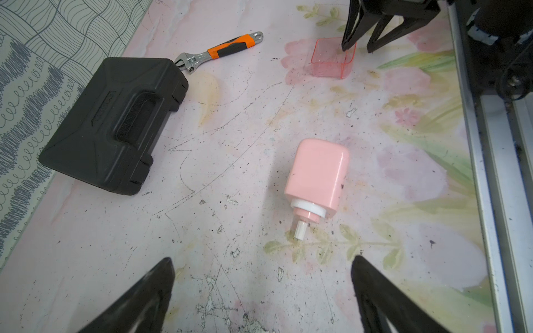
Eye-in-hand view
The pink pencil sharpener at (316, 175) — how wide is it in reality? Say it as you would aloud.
five centimetres
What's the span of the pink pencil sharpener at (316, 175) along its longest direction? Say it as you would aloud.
eleven centimetres
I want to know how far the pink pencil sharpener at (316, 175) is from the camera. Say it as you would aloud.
eighteen centimetres
